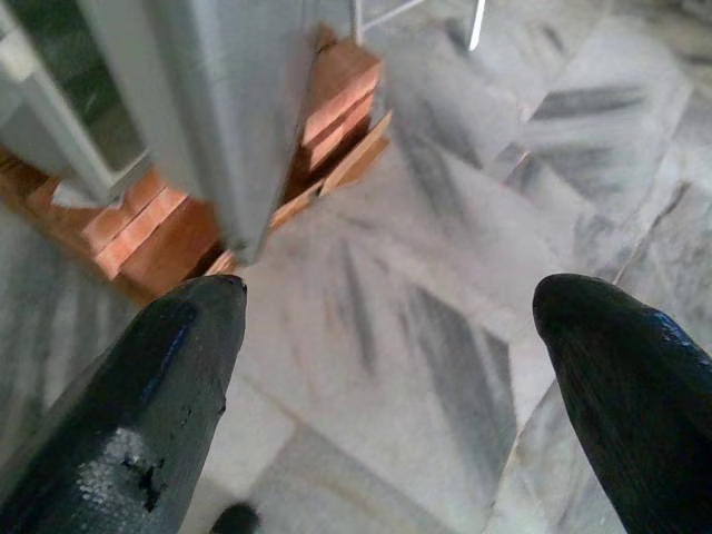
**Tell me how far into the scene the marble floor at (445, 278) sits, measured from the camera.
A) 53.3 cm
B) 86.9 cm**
B)

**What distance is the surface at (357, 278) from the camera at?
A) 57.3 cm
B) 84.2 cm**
B)

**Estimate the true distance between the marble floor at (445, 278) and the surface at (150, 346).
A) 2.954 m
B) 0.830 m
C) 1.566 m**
B)

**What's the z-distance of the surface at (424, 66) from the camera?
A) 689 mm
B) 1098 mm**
B)

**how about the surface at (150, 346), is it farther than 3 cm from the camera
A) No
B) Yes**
B)

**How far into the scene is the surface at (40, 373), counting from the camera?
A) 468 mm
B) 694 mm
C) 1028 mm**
B)

